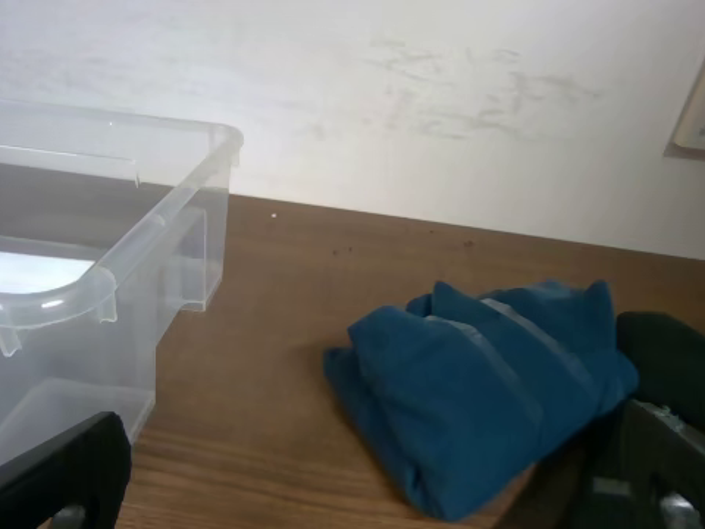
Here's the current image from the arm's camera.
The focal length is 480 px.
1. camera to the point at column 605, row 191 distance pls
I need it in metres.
0.591 metres
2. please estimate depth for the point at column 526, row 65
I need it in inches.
20.7 inches
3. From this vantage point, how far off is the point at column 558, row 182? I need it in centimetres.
59.2 centimetres
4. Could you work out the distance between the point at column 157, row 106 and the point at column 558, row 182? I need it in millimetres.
511 millimetres
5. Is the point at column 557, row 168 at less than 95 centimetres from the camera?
yes
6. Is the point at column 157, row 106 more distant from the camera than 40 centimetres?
yes
